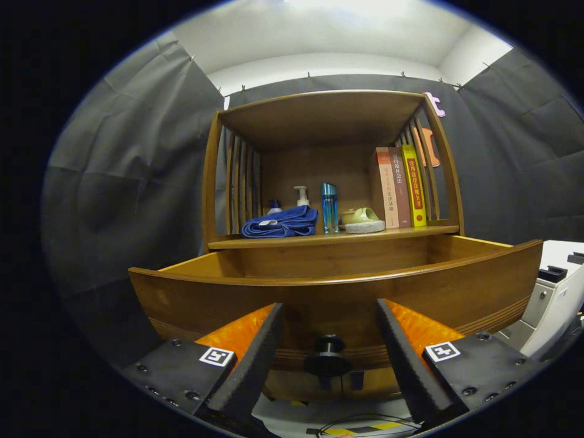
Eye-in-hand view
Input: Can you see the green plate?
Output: No
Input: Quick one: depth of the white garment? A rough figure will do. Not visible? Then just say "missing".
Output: missing
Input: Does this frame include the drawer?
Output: Yes
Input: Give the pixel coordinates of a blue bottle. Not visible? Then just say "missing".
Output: 329,208
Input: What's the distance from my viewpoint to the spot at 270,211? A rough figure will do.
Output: 74 cm
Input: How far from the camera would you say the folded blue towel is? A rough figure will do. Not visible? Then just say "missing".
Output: 51 cm
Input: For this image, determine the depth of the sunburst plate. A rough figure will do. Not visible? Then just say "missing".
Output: missing
